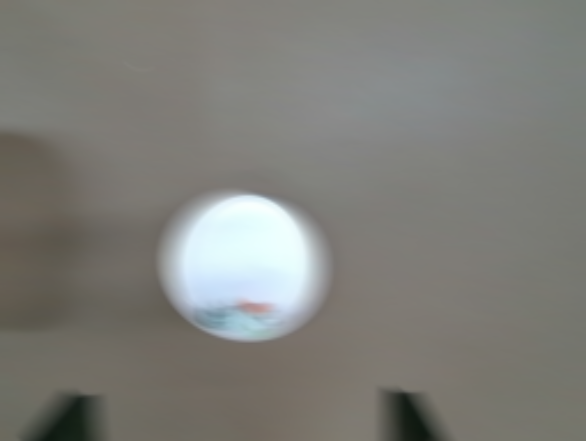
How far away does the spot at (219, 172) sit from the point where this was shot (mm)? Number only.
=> 614
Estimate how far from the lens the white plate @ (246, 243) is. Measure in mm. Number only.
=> 619
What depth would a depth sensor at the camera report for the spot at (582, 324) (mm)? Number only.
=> 644
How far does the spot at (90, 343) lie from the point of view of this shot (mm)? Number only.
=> 645
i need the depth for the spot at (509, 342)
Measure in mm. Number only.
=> 648
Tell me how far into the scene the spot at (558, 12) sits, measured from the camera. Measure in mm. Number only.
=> 589
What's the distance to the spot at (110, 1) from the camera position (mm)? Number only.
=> 584
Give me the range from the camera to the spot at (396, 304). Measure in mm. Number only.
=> 640
